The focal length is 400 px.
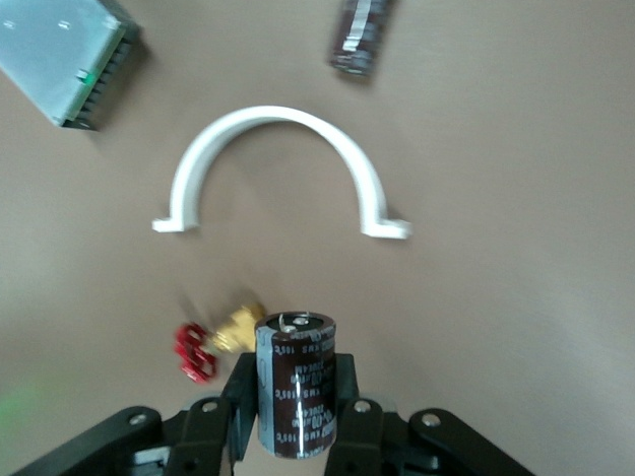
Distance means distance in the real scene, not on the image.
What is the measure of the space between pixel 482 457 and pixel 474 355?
0.216 meters

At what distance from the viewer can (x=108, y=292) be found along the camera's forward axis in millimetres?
374

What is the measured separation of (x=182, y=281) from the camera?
1.145 ft

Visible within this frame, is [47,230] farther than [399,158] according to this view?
Yes

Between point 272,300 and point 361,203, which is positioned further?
point 272,300

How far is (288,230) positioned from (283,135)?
0.242 ft

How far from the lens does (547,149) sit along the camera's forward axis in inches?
10.02

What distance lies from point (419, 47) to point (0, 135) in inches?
15.24

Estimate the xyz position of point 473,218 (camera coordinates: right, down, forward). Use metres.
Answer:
(0.110, -0.014, 0.274)

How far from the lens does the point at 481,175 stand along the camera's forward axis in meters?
0.268

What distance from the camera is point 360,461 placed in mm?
86

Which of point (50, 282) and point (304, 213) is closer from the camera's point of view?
point (304, 213)

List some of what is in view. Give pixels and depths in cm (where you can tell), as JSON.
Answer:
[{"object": "grey box", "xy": [63, 54], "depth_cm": 29.6}, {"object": "white half-ring clamp", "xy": [270, 115]}, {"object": "dark brown capacitor", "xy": [297, 408], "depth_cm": 13.6}]

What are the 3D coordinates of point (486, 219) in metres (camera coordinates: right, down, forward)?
(0.117, -0.013, 0.272)

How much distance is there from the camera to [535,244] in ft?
0.874

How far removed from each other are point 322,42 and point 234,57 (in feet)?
0.229

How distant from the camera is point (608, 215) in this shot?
0.826 feet

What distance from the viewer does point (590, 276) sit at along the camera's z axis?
0.855ft
